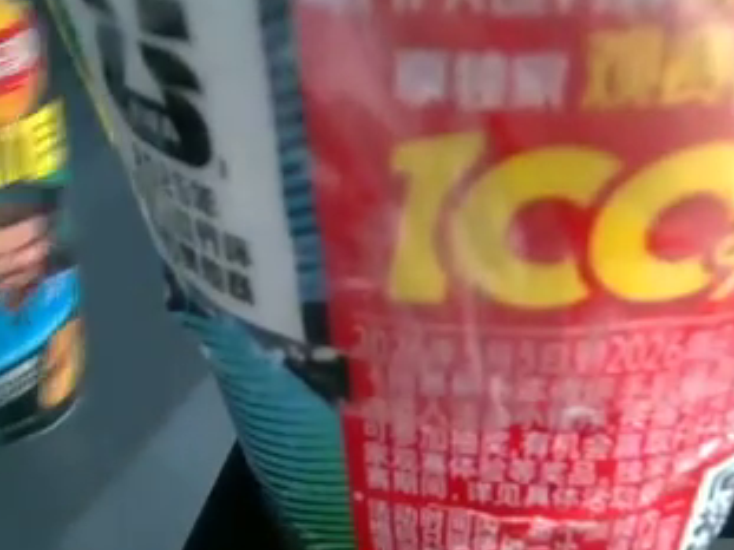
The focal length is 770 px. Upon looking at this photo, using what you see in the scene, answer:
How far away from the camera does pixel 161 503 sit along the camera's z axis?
29.7 centimetres

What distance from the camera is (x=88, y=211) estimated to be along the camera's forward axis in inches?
16.74

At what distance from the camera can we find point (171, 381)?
345 millimetres

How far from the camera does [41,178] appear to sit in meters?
0.25

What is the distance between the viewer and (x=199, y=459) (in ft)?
1.04

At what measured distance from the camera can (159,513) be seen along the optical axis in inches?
11.56

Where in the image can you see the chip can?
[560, 310]

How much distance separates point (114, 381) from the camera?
1.109 feet

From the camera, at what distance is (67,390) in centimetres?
30.5
